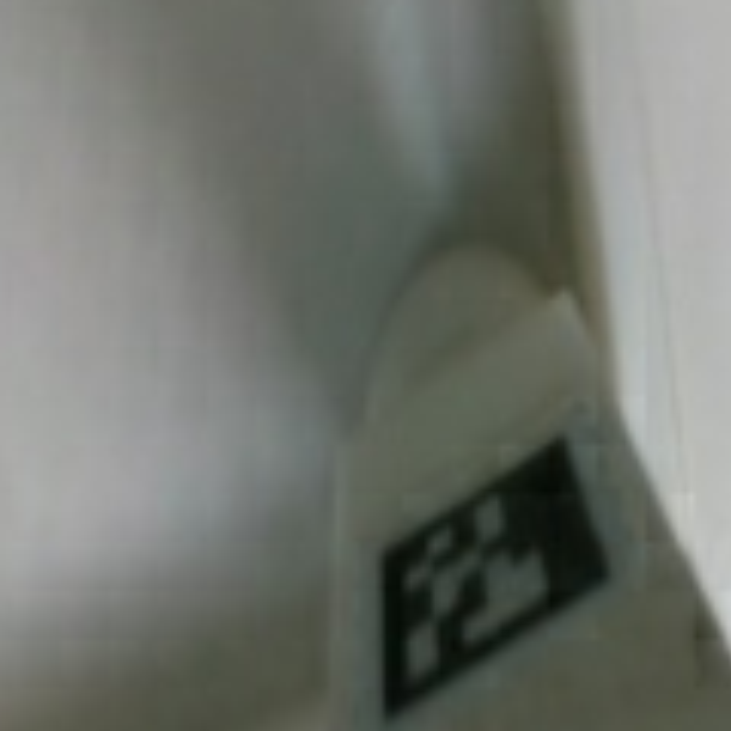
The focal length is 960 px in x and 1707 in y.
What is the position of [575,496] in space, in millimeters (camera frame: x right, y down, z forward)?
(20, 7, 89)

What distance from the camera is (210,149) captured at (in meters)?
0.142

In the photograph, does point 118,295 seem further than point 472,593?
Yes

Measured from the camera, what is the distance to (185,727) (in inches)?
6.13

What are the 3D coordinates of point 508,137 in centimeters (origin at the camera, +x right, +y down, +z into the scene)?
(2.1, -1.9, 14.3)

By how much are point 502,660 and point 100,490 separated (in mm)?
88

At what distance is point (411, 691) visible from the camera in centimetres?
8.3

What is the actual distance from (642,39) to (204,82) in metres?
0.062

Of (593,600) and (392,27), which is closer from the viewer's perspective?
(593,600)

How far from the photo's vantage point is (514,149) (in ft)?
0.469

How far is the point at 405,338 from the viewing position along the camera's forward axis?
0.467 ft

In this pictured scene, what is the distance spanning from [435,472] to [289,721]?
6.0cm

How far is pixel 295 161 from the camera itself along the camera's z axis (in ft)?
0.468

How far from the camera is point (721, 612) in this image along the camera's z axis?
0.126 m

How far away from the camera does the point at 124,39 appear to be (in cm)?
14.0

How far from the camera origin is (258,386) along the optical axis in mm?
148

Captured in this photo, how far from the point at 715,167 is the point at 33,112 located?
9.3 cm

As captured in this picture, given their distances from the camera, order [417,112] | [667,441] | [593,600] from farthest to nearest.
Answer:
[417,112] > [667,441] > [593,600]

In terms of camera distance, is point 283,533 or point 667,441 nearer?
point 667,441

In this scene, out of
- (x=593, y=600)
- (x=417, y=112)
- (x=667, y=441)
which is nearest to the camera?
(x=593, y=600)

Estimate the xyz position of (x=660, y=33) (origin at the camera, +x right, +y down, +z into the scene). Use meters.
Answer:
(0.035, -0.022, 0.114)
